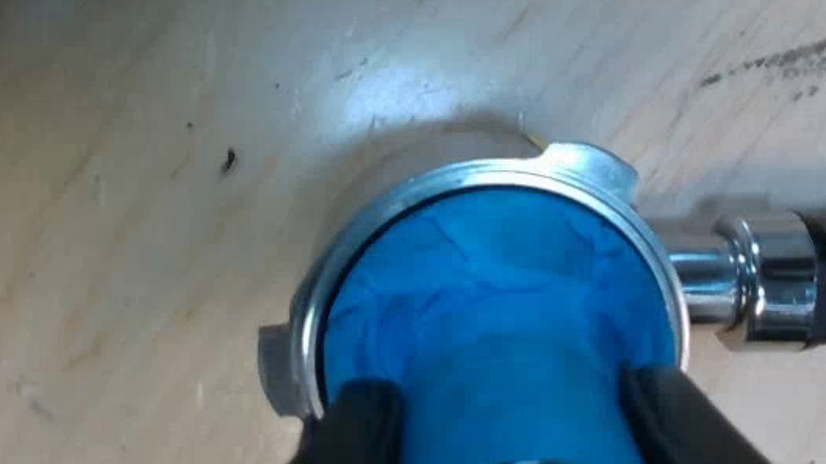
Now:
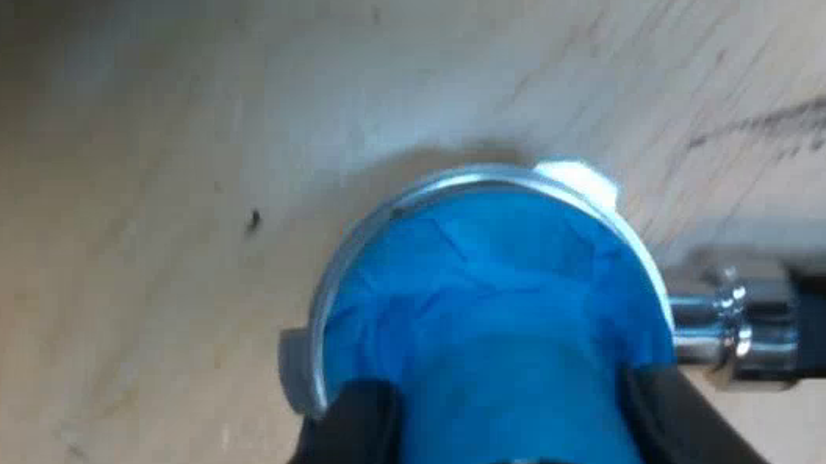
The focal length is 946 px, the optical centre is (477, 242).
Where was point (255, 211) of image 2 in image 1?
[231, 150]
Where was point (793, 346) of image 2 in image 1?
[811, 307]
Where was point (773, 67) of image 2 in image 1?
[791, 3]
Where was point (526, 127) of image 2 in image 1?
[525, 64]
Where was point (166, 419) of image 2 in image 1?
[136, 373]
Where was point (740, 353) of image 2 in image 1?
[754, 314]
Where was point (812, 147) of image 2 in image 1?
out of view
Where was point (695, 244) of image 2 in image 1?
[704, 192]
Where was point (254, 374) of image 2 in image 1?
[230, 326]
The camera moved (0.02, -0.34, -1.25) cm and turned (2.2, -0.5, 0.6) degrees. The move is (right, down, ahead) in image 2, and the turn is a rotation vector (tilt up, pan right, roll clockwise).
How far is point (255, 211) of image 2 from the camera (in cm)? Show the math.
Same point in image 1: (231, 150)
Lens distortion: small
Corrected for the turn = (231, 150) rotated by (-2.2, 0.5, -0.6) degrees = (240, 189)
Shift in y = 189 - 211 = -22 px
Pixels from centre = 189 - 242 = -53 px
Depth = (focal length · move down - pixels from centre · move ahead) / shift = (946 · (-0.34) - (-53) · (-1.25)) / (-22) = (-321.64 - 66.25) / (-22) = -387.89 / (-22) = 17.6 cm
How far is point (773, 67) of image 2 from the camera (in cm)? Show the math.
Same point in image 1: (791, 3)
Lens distortion: small
Corrected for the turn = (791, 3) rotated by (-2.2, 0.5, -0.6) degrees = (795, 37)
Shift in y = 37 - 67 = -30 px
Pixels from centre = 37 - 242 = -205 px
Depth = (focal length · move down - pixels from centre · move ahead) / shift = (946 · (-0.34) - (-205) · (-1.25)) / (-30) = (-321.64 - 256.25) / (-30) = -577.89 / (-30) = 19.3 cm
